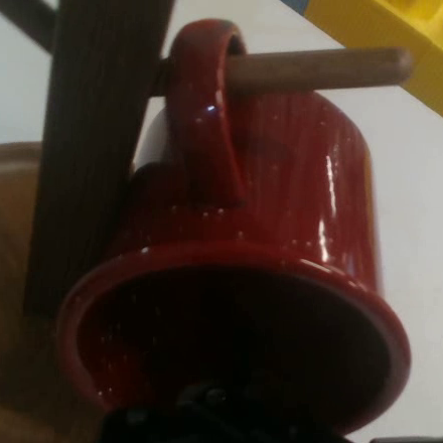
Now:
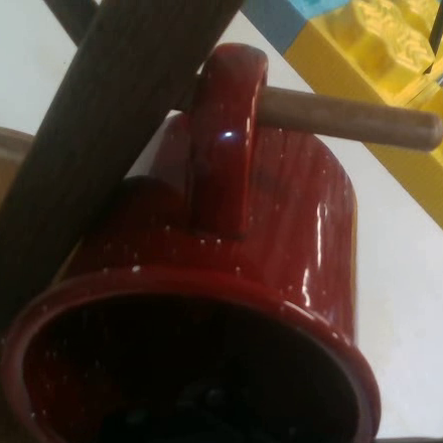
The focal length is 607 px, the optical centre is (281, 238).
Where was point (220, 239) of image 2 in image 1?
[222, 208]
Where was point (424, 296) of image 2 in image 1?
out of view
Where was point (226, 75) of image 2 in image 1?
[190, 54]
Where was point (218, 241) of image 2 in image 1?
[220, 210]
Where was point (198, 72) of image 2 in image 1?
[164, 58]
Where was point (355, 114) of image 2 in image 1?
[321, 63]
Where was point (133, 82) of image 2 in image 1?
[107, 80]
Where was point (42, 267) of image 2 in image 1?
[85, 263]
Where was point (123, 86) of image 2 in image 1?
[100, 86]
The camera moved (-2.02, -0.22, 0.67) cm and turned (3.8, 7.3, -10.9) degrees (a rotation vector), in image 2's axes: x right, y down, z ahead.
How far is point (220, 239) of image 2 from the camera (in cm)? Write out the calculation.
Same point in image 1: (222, 208)
Lens distortion: small
Without the rotation = (222, 208) rotated by (-3.8, -7.3, 10.9) degrees = (146, 230)
Shift in x = 146 - 220 = -74 px
Pixels from centre = 146 - 281 = -135 px
Depth = (focal length * move right - pixels from centre * move ahead) / shift = (607 * (-2.02) - (-135) * 0.67) / (-74) = (-1226.14 - (-90.45)) / (-74) = -1135.69 / (-74) = 15.3 cm
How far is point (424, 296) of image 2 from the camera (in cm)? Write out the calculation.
Same point in image 1: out of view, so can't triangulate
Depth by eye ~ 39.9 cm
